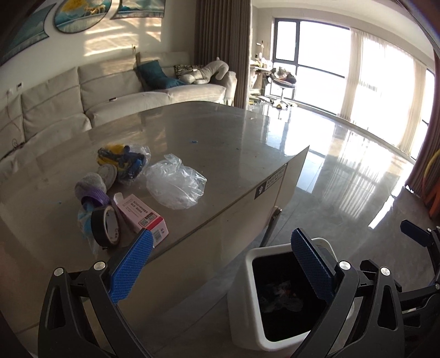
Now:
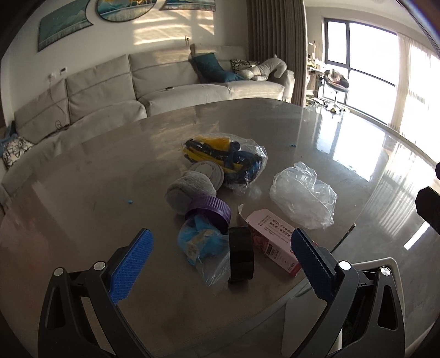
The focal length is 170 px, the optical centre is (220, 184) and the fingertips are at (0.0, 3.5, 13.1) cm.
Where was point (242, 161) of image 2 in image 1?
[128, 160]
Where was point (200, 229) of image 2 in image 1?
[88, 211]
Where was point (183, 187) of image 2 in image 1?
[81, 184]
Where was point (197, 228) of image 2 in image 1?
[87, 211]
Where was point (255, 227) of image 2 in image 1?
[120, 208]
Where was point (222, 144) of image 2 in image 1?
[118, 148]
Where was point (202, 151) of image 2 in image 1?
[106, 156]
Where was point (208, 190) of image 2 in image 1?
[97, 184]
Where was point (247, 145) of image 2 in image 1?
[134, 147]
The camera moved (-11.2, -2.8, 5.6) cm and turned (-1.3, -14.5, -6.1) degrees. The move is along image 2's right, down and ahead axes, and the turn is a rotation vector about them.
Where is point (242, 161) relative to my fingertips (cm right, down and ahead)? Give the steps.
Match in image 1: (128, 160)
Lens distortion: too large to triangulate
Depth: about 22.9 cm
Right of the camera = (x - centre x) * depth / focal length = (242 - 220) * 22.9 / 170 = 3.0 cm
Down from the camera = (y - centre y) * depth / focal length = (161 - 184) * 22.9 / 170 = -3.1 cm
From the fingertips = (right, down, depth) - fingertips = (3.0, -3.1, 22.9) - (0.0, 3.5, 13.1) = (3.0, -6.6, 9.8) cm
Would the fingertips close on that exact spot? no
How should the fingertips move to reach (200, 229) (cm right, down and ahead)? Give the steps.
Match in image 1: (88, 211)
Lens distortion: too large to triangulate
Depth: about 15.6 cm
Right of the camera = (x - centre x) * depth / focal length = (200 - 220) * 15.6 / 170 = -1.8 cm
Down from the camera = (y - centre y) * depth / focal length = (229 - 184) * 15.6 / 170 = 4.1 cm
From the fingertips = (right, down, depth) - fingertips = (-1.8, 4.1, 15.6) - (0.0, 3.5, 13.1) = (-1.8, 0.6, 2.5) cm
Would the fingertips close on that exact spot? no
